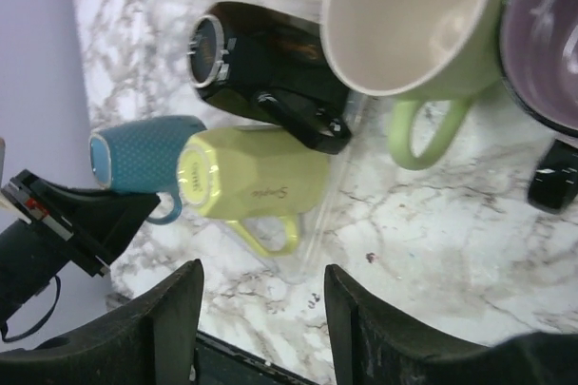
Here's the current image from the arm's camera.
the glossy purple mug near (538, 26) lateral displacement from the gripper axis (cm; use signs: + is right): 11.8
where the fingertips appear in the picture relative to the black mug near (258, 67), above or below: below
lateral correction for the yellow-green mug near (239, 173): left
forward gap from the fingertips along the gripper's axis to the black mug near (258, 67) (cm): 15.1
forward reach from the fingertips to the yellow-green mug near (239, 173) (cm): 12.1
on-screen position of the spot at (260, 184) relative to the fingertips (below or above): above
